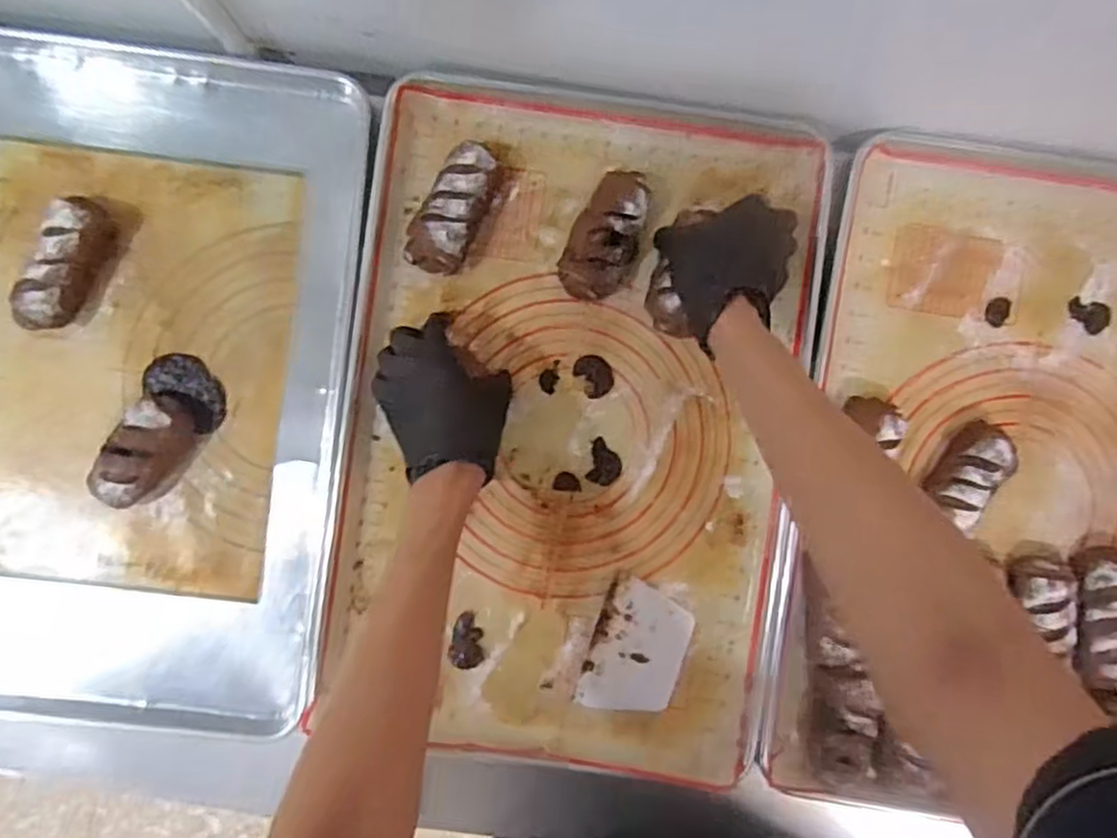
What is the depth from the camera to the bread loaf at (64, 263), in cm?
66.2
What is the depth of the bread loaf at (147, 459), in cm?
66.6
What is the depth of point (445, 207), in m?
0.65
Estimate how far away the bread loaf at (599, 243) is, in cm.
67.1
